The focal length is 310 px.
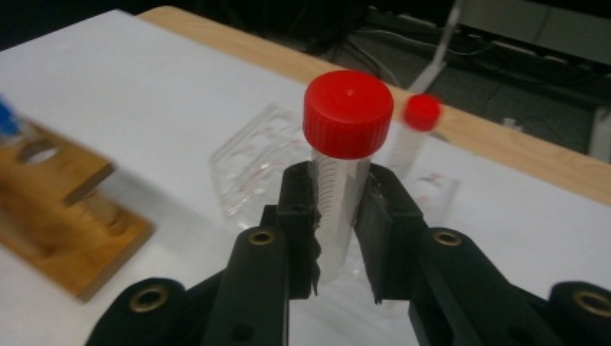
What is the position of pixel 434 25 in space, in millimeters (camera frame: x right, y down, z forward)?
(792, -902, 1907)

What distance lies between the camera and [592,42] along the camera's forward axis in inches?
48.34

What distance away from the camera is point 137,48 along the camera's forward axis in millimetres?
451

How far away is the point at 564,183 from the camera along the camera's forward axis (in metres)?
0.33

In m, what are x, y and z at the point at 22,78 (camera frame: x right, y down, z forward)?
(-0.357, -0.119, 0.393)

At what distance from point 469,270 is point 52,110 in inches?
17.49

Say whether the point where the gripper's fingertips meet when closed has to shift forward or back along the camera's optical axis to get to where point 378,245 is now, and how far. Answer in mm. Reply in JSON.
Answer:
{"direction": "back", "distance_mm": 33}

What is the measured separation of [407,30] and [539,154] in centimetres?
172.5

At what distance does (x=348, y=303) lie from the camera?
22.6 cm

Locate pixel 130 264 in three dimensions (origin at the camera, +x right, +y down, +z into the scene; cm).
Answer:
(-13.4, 7.1, 23.9)

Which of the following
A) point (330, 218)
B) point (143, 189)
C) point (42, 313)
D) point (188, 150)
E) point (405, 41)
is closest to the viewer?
point (330, 218)

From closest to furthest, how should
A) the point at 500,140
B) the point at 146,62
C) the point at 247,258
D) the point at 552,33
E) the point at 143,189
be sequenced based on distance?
the point at 247,258 → the point at 143,189 → the point at 500,140 → the point at 146,62 → the point at 552,33

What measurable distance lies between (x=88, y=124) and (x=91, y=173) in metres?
0.20

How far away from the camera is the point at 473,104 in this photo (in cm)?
142.0

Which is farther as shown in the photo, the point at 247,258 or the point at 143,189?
the point at 143,189

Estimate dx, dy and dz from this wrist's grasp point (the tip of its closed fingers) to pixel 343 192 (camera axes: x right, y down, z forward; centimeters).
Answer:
(0.0, -0.2, -3.6)

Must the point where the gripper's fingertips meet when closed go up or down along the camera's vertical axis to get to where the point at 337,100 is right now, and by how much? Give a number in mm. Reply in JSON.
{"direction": "up", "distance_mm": 20}

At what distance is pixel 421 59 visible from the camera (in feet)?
5.52

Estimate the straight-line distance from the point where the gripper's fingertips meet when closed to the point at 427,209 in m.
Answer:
0.11

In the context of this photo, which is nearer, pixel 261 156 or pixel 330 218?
pixel 330 218

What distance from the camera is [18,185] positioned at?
10.37 inches

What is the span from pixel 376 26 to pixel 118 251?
1.97m

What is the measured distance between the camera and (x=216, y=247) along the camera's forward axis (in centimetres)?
25.1

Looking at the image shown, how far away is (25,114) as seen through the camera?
34.8 cm

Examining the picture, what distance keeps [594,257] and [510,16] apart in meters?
1.44

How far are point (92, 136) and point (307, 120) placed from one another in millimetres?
352

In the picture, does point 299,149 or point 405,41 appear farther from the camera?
point 405,41
